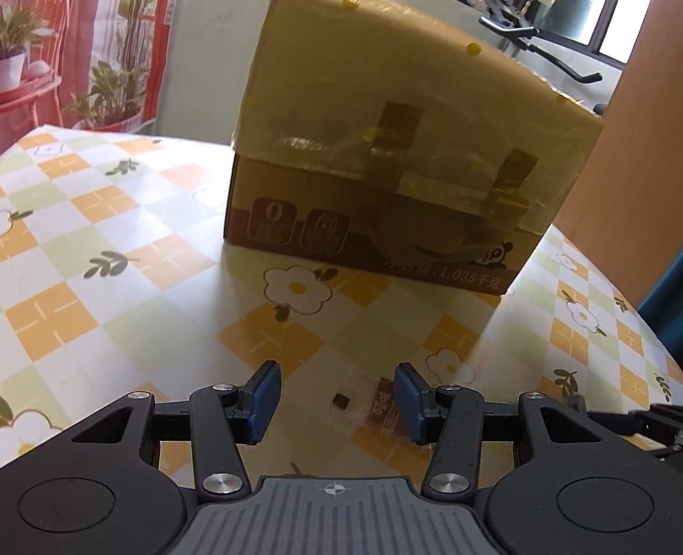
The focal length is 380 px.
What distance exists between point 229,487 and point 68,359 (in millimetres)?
196

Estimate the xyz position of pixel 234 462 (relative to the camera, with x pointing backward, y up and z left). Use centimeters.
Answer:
(-6.6, -3.6, 2.1)

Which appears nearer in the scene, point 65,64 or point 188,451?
point 188,451

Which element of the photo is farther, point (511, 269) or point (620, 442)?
point (511, 269)

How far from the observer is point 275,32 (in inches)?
8.35

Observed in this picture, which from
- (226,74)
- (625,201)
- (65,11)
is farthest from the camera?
(226,74)

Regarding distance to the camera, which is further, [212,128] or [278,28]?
[212,128]

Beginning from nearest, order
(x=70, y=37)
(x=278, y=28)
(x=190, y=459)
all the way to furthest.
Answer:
(x=190, y=459)
(x=278, y=28)
(x=70, y=37)

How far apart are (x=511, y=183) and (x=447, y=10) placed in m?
1.63

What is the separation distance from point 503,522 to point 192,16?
1711 millimetres

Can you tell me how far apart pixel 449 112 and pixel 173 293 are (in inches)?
9.42

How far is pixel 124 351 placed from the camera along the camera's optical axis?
0.21 m

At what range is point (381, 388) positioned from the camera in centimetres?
25.1

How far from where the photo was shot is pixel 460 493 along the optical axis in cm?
5.7

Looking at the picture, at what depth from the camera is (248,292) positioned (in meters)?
0.28

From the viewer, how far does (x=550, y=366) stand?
32.1 centimetres

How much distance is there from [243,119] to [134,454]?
0.24 metres

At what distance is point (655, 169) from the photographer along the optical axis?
1.555ft

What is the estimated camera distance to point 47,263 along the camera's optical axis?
233mm

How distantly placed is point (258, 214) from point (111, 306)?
135 millimetres

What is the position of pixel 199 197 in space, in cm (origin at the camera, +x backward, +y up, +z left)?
(-36.5, 8.1, 14.4)

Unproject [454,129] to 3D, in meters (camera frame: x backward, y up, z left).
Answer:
(-0.264, 0.110, -0.085)

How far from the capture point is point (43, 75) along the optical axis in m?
0.66
